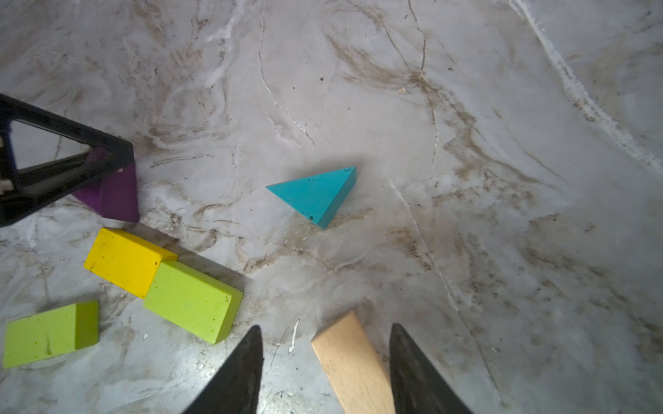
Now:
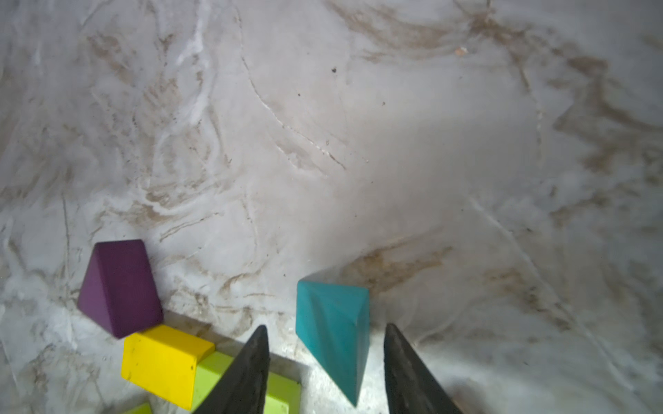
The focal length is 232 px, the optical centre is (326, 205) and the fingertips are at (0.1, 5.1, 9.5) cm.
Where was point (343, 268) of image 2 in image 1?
[296, 211]
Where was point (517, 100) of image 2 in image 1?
[427, 127]
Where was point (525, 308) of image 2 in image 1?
[407, 254]
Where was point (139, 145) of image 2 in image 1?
[155, 90]
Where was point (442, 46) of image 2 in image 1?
[391, 84]
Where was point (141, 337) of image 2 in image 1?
[114, 235]
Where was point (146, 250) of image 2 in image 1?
[135, 172]
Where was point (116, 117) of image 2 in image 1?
[140, 64]
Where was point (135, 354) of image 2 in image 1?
[104, 248]
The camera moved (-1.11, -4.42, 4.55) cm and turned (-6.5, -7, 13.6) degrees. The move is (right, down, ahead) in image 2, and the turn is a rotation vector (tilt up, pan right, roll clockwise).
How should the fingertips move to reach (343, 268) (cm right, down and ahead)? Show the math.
Match in image 1: (296, 211)
Lens distortion: small
With the camera's turn undone = (296, 211) rotated by (6.5, 7, -13.6) degrees = (323, 188)
Disparity in y = 188 - 268 = -80 px
Pixels from centre = 188 - 205 = -17 px
Depth = (focal length × move down - pixels from centre × move ahead) / disparity = (232 × (-4.42) - (-17) × 4.55) / (-80) = (-1025.44 - (-77.35)) / (-80) = -948.09 / (-80) = 11.9 cm
Right of the camera ≈ 0.8 cm
Down from the camera ≈ 3.0 cm
From the fingertips = (right, down, depth) - fingertips = (0.8, 3.0, 11.9) - (0.1, 5.1, 9.5) = (0.7, -2.1, 2.4) cm
Between the fingers? no
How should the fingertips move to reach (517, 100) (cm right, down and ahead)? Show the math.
Match in image 1: (427, 127)
Lens distortion: small
With the camera's turn undone = (427, 127) rotated by (6.5, 7, -13.6) degrees = (442, 63)
Disparity in x = 442 - 517 = -75 px
Pixels from centre = 442 - 326 = 116 px
Depth = (focal length × move right - pixels from centre × move ahead) / disparity = (232 × (-1.11) - 116 × 4.55) / (-75) = (-257.52 - 527.8) / (-75) = -785.32 / (-75) = 10.5 cm
Right of the camera ≈ 8.6 cm
Down from the camera ≈ -4.5 cm
From the fingertips = (right, down, depth) - fingertips = (8.6, -4.5, 10.5) - (0.1, 5.1, 9.5) = (8.5, -9.6, 1.0) cm
Between the fingers? no
